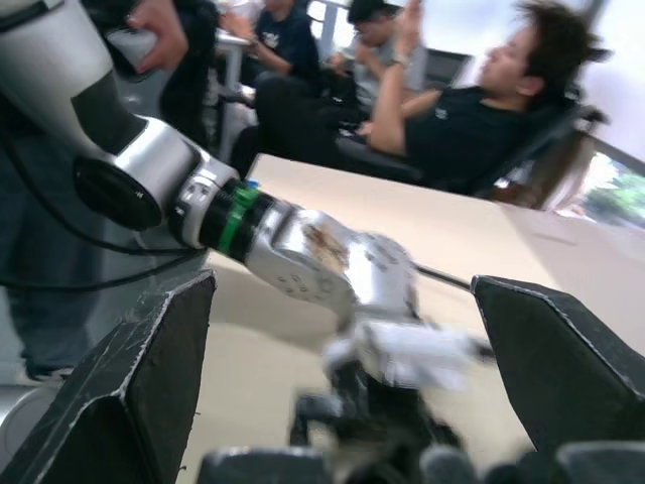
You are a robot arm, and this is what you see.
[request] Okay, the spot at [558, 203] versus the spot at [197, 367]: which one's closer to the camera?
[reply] The spot at [197, 367]
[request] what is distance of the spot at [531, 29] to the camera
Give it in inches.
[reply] 36.6 in
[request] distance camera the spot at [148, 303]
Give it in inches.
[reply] 3.0 in
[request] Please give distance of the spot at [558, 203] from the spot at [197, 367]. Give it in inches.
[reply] 51.0 in
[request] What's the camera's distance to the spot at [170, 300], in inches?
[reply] 3.0 in
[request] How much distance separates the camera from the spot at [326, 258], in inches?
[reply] 10.8 in
